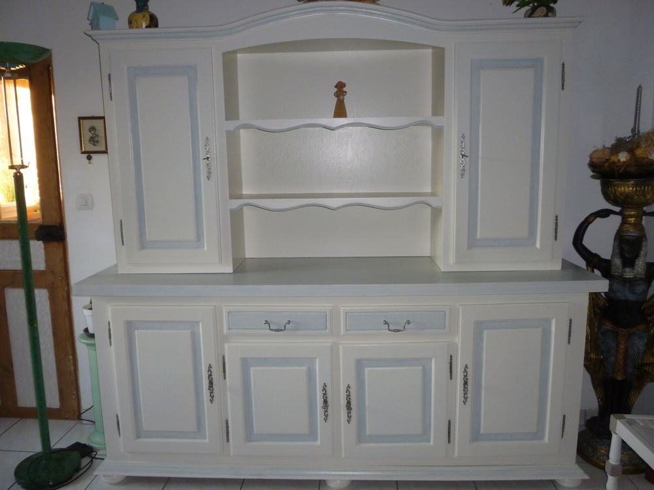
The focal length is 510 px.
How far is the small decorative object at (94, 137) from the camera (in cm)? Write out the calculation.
Edge pixels: (92, 116), (92, 154)
Real size ~ 18.8 cm
Apparent size = 154 - 116 = 38 px
Depth = focal length * real size / apparent size = 510 * 18.8 / 38 = 252.3 cm
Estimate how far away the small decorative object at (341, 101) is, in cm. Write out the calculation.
Edge pixels: (340, 81), (340, 118)
Real size ~ 16.4 cm
Apparent size = 118 - 81 = 37 px
Depth = focal length * real size / apparent size = 510 * 16.4 / 37 = 226.1 cm
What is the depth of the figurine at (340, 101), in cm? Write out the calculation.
Edge pixels: (340, 80), (340, 118)
Real size ~ 16.4 cm
Apparent size = 118 - 80 = 38 px
Depth = focal length * real size / apparent size = 510 * 16.4 / 38 = 220.1 cm
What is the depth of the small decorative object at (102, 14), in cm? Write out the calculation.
Edge pixels: (87, 16), (118, 16)
Real size ~ 13.4 cm
Apparent size = 118 - 87 = 31 px
Depth = focal length * real size / apparent size = 510 * 13.4 / 31 = 220.5 cm
